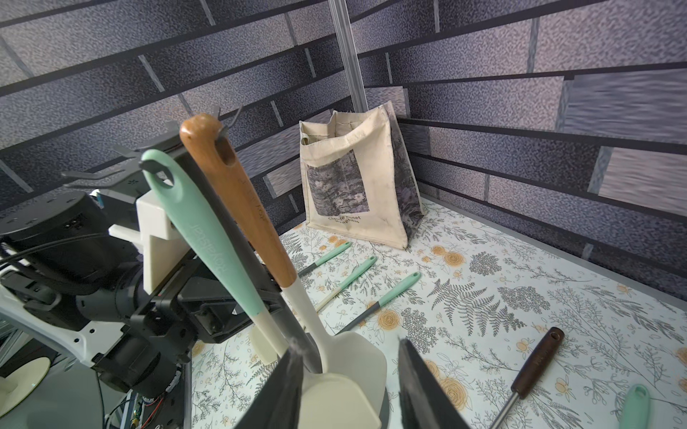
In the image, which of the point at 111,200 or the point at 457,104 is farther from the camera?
the point at 457,104

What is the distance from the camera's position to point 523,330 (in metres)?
0.39

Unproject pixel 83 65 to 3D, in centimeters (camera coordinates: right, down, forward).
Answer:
(-53.5, -28.5, 48.7)

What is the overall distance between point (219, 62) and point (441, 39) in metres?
0.53

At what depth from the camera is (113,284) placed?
0.23 meters

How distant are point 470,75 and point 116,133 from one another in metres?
0.79

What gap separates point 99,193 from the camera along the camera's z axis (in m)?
0.17

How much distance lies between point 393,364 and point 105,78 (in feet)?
2.57

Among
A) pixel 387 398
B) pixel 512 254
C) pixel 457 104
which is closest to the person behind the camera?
pixel 387 398

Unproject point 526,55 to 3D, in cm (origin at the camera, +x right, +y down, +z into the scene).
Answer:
(30.1, -25.2, 40.3)

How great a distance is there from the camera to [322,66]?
2.434ft

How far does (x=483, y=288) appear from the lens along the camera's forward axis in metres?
0.46

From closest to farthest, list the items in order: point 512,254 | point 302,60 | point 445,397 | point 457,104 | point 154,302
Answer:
point 445,397, point 154,302, point 512,254, point 457,104, point 302,60

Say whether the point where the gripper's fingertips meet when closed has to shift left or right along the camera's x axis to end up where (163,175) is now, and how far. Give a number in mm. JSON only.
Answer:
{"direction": "left", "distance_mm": 97}

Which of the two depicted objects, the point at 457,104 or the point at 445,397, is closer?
the point at 445,397

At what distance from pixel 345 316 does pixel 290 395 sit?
1.474 feet

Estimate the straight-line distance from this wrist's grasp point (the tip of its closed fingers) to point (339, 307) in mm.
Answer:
447

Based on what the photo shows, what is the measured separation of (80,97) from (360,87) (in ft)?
2.27

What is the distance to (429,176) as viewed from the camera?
73.7cm

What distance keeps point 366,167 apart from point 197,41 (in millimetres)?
489

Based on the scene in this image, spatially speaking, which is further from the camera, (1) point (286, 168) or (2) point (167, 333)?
(1) point (286, 168)

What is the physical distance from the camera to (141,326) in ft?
0.61

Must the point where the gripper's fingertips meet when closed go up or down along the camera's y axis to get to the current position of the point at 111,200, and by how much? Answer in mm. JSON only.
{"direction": "up", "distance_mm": 61}

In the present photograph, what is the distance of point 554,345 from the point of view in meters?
0.35

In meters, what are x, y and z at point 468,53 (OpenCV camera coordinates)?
(0.242, -0.301, 0.476)

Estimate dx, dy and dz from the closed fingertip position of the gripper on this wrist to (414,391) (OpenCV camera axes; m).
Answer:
(0.020, -0.002, -0.023)

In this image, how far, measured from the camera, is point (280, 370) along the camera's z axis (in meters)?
0.08
